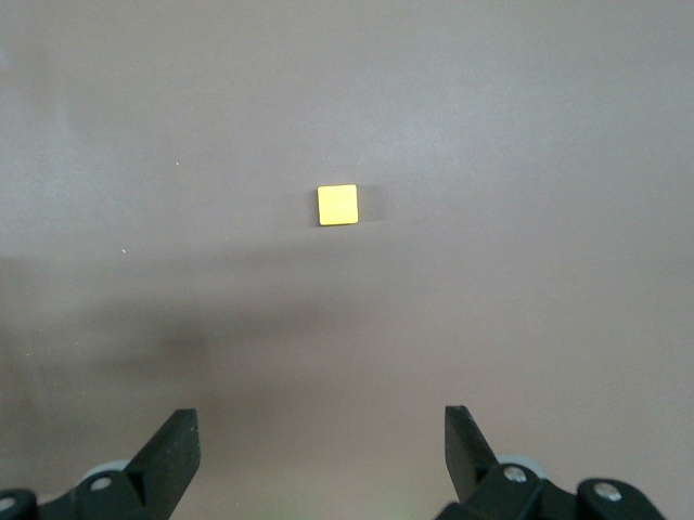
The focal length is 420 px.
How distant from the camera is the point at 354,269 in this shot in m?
0.610

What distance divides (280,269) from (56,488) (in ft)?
1.718

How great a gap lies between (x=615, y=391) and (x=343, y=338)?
0.425 meters

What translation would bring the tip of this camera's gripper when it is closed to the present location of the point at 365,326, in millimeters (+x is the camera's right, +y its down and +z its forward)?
(35, 37, 461)

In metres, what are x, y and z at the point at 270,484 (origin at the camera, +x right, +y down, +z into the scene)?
(-0.128, 0.360, 0.673)

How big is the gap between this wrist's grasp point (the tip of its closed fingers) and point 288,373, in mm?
494

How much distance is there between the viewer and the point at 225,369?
0.639 m

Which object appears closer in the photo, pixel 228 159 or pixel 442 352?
pixel 228 159

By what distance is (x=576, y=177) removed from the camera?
58.2 cm

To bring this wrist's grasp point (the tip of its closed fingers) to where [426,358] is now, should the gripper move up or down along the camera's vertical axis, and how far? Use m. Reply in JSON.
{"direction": "down", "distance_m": 0.085}

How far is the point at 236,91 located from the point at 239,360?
388 millimetres

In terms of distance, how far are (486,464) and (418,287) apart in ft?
1.650

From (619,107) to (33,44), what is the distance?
2.619 feet

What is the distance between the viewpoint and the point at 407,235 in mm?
600

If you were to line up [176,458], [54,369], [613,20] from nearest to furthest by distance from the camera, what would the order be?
[176,458]
[613,20]
[54,369]

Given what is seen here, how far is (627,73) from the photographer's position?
21.92 inches

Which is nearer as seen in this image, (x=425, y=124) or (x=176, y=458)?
(x=176, y=458)

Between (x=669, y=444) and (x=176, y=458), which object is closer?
(x=176, y=458)

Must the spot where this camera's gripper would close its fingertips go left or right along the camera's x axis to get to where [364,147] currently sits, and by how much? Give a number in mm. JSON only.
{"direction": "right", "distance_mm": 32}

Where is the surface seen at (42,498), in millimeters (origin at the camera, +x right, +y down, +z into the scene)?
(-501, 387, 680)

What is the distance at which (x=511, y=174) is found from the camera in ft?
1.912

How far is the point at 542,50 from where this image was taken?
1.817 feet

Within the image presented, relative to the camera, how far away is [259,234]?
0.603 meters

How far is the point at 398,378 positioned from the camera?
0.638 metres

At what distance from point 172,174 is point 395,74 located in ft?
1.109

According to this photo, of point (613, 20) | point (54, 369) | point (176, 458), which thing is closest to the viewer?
point (176, 458)

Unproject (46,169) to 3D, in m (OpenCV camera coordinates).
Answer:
(-0.431, -0.131, 0.590)
